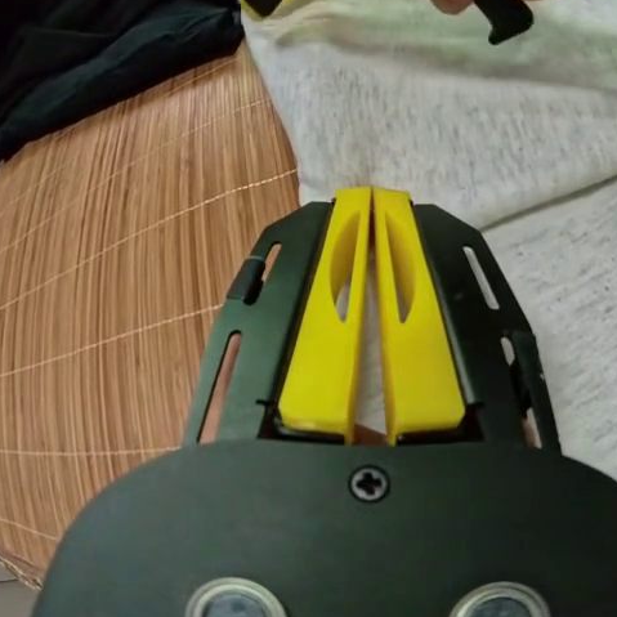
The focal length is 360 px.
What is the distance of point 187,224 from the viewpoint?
26.3 centimetres

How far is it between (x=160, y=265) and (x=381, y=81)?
0.20 metres

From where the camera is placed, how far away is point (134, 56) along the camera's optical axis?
30.2 centimetres

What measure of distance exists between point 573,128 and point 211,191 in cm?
24.6

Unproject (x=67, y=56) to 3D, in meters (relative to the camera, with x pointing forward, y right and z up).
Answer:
(0.363, -0.355, 0.309)

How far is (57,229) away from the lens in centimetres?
33.6

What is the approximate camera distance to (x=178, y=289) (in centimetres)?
25.5

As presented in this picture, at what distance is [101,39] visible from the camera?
33.3 centimetres

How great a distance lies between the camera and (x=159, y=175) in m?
0.29

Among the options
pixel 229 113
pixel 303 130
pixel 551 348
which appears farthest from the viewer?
pixel 229 113

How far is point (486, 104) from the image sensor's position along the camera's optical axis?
15.9cm

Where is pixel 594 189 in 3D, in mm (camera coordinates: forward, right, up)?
(142, 147, 53)

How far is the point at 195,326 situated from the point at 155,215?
104mm

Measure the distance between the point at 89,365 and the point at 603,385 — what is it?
0.34 metres

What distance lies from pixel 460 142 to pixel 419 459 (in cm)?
16.7

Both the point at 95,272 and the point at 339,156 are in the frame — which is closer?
the point at 339,156

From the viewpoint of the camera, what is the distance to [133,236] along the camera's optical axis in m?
0.28

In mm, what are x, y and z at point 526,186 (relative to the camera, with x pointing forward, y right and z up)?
(152, 109, 57)

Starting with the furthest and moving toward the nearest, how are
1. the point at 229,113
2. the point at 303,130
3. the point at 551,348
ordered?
the point at 229,113 > the point at 303,130 > the point at 551,348

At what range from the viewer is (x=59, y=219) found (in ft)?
1.11

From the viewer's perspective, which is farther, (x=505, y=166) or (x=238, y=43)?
(x=238, y=43)

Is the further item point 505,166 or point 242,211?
point 242,211

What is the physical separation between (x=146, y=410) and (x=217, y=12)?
0.36 metres
